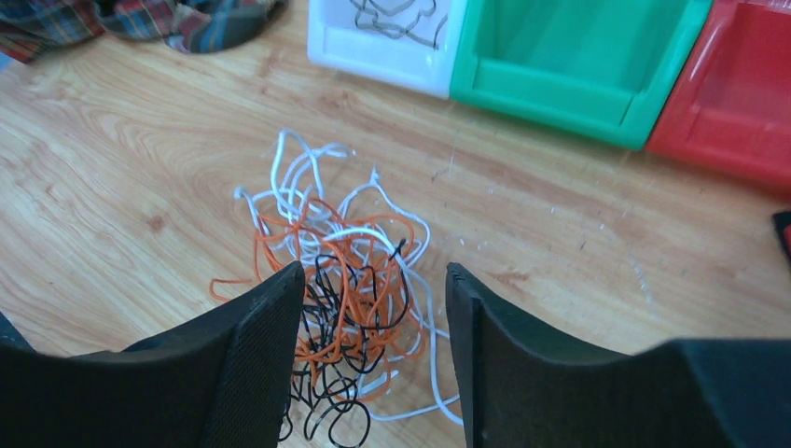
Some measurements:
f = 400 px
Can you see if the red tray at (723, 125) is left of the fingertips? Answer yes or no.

No

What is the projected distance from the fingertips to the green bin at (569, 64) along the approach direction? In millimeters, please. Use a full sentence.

The forward offset of the green bin from the gripper's fingertips along the tool axis is 193 mm.

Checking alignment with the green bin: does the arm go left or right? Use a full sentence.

With respect to the fingers, the green bin is located on the right.

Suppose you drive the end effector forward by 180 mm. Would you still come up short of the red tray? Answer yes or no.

No

